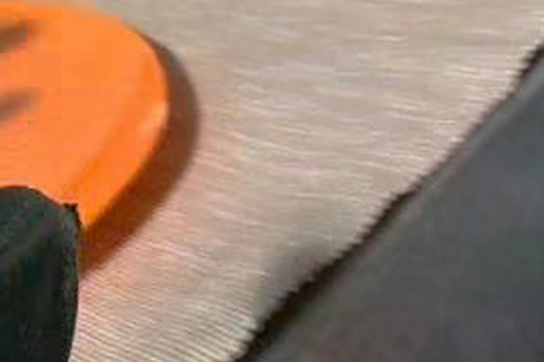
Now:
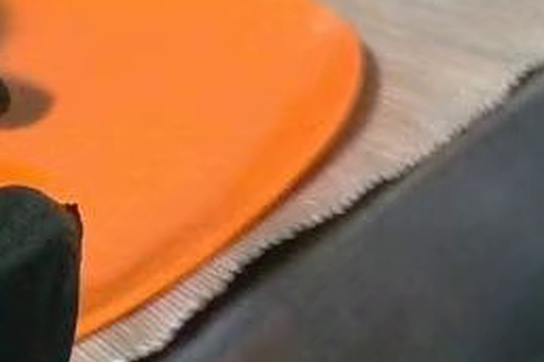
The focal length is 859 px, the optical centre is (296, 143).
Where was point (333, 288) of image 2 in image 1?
[366, 322]
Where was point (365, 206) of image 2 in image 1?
[384, 229]
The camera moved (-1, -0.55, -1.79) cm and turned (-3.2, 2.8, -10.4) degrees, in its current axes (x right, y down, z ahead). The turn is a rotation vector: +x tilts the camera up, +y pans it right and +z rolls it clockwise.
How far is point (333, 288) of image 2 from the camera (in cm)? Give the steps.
Match in image 1: (366, 322)
Lens distortion: small
Corrected for the turn = (366, 322) rotated by (3.2, -2.8, 10.4) degrees = (295, 278)
Shift in x = 295 - 333 = -38 px
Pixels from centre = 295 - 296 = -1 px
Depth = (focal length * move right - pixels from centre * move ahead) / shift = (859 * (-1) - (-1) * (-1.79)) / (-38) = (-859 - 1.79) / (-38) = -860.79 / (-38) = 22.7 cm
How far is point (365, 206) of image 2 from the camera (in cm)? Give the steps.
Match in image 1: (384, 229)
Lens distortion: small
Corrected for the turn = (384, 229) rotated by (3.2, -2.8, 10.4) degrees = (329, 191)
Shift in x = 329 - 365 = -36 px
Pixels from centre = 329 - 296 = 33 px
Depth = (focal length * move right - pixels from centre * move ahead) / shift = (859 * (-1) - 33 * (-1.79)) / (-36) = (-859 - (-59.07)) / (-36) = -799.93 / (-36) = 22.2 cm
